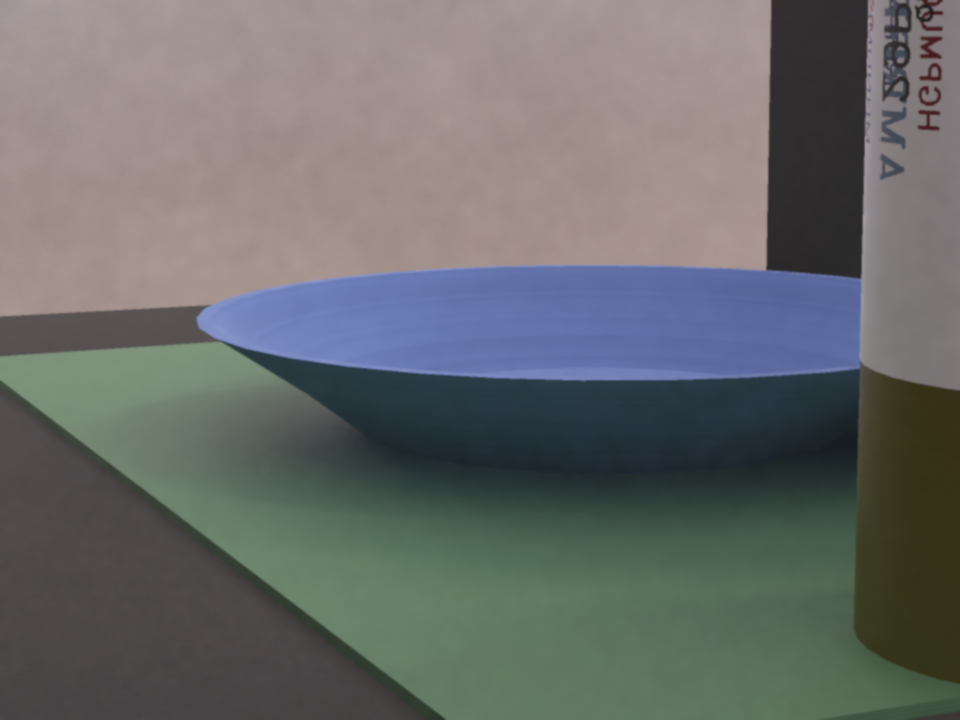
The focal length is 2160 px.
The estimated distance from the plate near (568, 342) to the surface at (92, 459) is 13.4 centimeters.
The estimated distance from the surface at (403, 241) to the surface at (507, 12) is 10.7 centimeters.
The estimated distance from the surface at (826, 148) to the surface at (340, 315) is 20.7 centimeters.
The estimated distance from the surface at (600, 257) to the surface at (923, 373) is 66.8 centimeters.
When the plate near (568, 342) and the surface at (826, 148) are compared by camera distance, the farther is the surface at (826, 148).
